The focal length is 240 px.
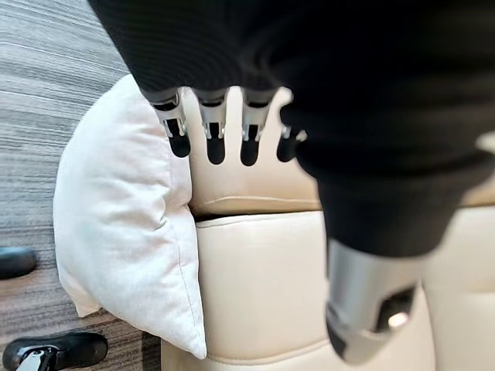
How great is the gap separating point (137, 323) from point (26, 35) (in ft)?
2.28

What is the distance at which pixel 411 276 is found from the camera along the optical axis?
6.3 cm

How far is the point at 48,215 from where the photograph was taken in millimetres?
528

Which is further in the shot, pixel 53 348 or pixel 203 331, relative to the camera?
pixel 53 348

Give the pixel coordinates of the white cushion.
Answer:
[124, 231]

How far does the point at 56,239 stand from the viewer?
1.473 feet

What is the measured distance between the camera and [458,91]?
4.3cm

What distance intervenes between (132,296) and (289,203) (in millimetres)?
275

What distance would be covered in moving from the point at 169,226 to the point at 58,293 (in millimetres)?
401

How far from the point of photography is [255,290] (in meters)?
0.37

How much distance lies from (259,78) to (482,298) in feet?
2.72

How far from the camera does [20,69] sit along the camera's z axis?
1.746 feet

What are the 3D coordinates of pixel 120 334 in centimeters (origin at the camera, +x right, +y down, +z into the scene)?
(-31.5, 32.3, 57.9)

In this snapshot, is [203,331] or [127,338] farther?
[127,338]

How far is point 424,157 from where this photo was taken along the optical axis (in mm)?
49

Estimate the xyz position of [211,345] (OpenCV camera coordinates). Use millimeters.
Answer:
(-63, 225, 373)

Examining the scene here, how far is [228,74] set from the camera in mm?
76

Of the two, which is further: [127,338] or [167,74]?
[127,338]
